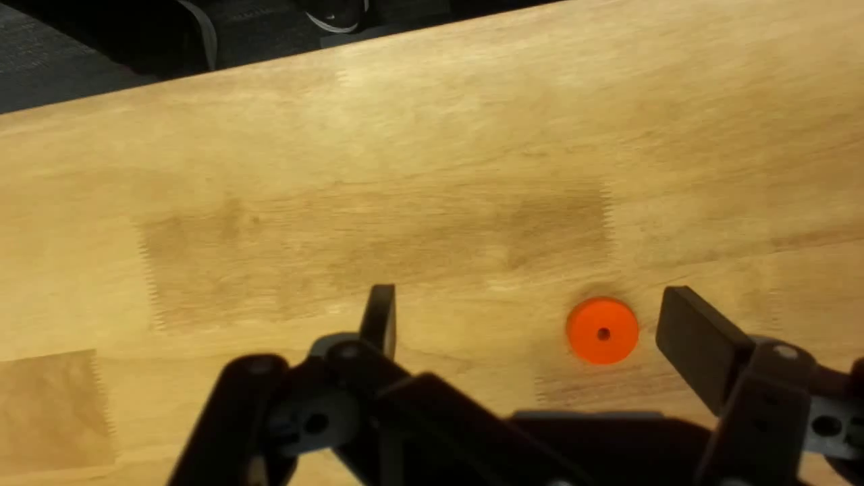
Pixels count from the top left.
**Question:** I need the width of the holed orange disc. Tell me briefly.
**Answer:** That'd be about 38 millimeters.

